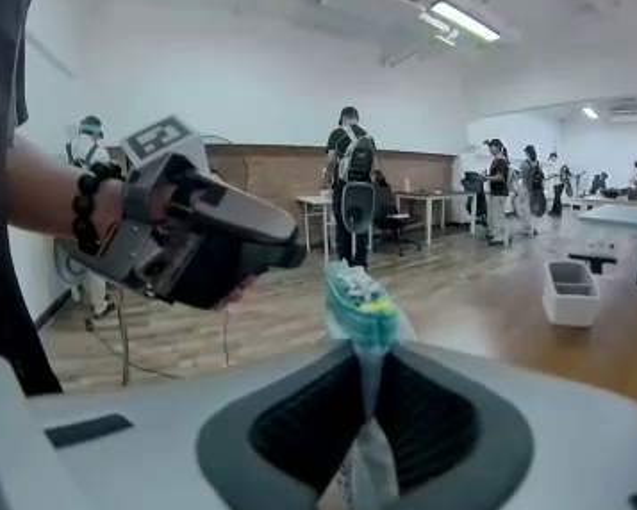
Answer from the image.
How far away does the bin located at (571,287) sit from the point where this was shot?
roughly 39 centimeters
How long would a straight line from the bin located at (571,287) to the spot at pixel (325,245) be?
roughly 273 centimeters
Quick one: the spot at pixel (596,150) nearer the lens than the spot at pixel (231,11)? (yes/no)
no
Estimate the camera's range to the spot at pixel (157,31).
roughly 223 centimeters
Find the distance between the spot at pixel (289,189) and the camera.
roughly 341 centimeters
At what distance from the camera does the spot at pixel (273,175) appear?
roughly 329 centimeters
